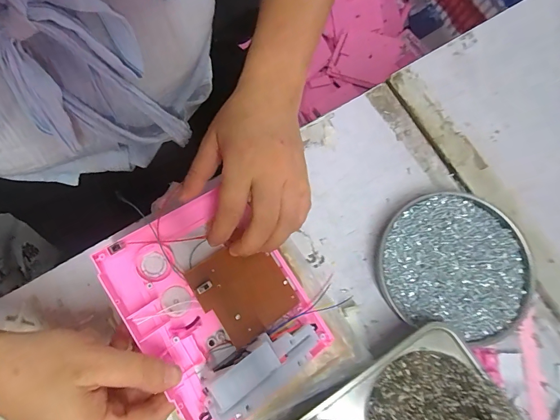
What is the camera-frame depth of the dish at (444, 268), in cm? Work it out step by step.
Opposite edges: (375, 270), (532, 270)
Physical size parallel to the image plane ≈ 14.6 cm
Size in the image = 532 − 375 = 157 px
Focal length ≈ 350 px
Distance from the camera = focal length × physical size / size in the image = 350 × 14.6 / 157 = 32.5 cm
